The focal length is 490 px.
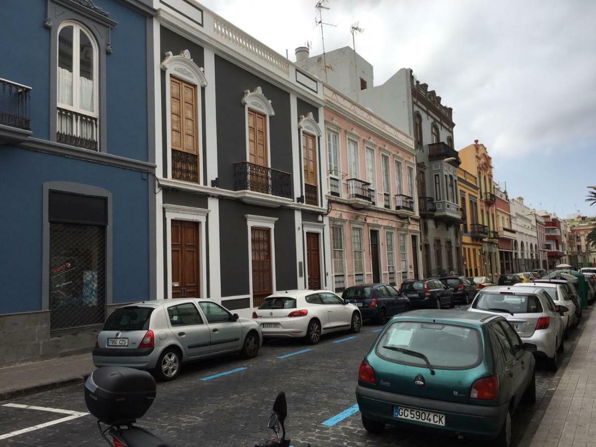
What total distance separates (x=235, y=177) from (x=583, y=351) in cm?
1119

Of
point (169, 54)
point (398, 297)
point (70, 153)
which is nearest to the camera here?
point (70, 153)

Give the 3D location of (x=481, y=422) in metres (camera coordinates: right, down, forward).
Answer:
(1.75, 1.89, 4.64)

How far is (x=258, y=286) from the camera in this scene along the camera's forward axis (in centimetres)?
1744

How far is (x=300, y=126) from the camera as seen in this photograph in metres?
20.6

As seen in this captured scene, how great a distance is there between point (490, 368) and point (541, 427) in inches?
64.9

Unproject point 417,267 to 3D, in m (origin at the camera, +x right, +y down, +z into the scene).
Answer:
(7.65, 2.83, 31.11)

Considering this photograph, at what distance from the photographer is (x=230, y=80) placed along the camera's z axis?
55.5ft

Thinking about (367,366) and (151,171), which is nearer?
(367,366)

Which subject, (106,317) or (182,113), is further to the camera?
(182,113)

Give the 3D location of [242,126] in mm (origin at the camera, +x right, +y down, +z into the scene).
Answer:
(-1961, -3421, 17281)

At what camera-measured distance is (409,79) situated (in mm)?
32688

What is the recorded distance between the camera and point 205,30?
15.8 m

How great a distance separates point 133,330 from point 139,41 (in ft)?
28.6

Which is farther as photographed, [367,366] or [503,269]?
[503,269]

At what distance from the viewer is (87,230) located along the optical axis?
12.0 meters

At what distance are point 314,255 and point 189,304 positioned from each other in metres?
11.7

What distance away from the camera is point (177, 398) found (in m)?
7.55

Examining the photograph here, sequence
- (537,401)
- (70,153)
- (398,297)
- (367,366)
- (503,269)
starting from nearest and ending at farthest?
(367,366) < (537,401) < (70,153) < (398,297) < (503,269)

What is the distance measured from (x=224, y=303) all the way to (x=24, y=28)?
9225mm

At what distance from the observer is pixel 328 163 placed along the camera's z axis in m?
22.5

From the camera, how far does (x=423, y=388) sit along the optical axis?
496 centimetres

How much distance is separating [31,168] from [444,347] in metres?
9.62
